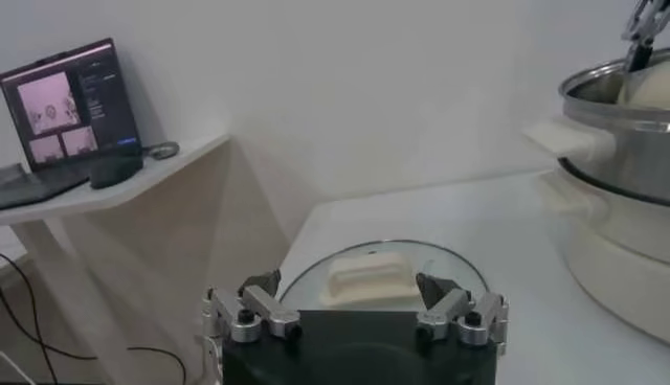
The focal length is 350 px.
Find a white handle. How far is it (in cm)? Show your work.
Location: (568, 139)
Endpoints: (530, 127), (612, 154)
Span in the image = √((612 − 530)² + (154 − 127)²) = 86 px
Real span ≈ 7.7 cm
Depth = focal length × real span ÷ span in the image = 350 × 7.7 ÷ 86 = 31.3 cm
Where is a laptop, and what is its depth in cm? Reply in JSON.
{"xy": [66, 95], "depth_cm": 79.5}
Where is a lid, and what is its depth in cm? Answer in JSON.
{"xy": [433, 259], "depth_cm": 49.7}
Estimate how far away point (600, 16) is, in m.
0.569
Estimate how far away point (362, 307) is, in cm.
43.2
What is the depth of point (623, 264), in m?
0.308
